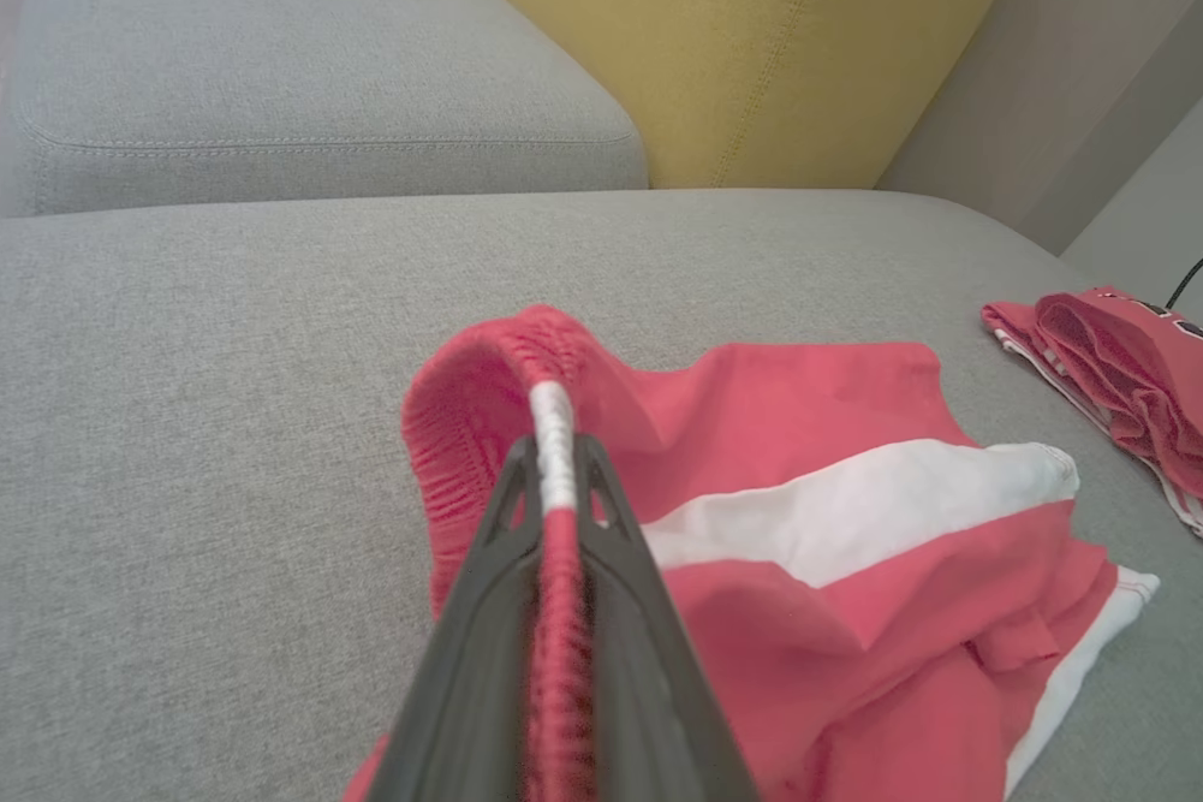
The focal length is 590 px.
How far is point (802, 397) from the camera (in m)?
0.25
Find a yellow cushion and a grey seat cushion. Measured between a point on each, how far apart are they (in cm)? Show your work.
Yellow cushion: at (770, 49), depth ≈ 54.1 cm
Grey seat cushion: at (242, 71), depth ≈ 44.9 cm
Difference in the image plane ≈ 45.2 cm
Depth difference = 54.1 − 44.9 = 9.2 cm
Straight-line distance = √(difference in the image plane² + depth difference²) = √(45.2² + 9.2²) = 46.1 cm
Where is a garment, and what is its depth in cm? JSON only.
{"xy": [904, 612], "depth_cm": 17.5}
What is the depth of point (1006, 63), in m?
0.62
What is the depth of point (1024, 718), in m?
0.19
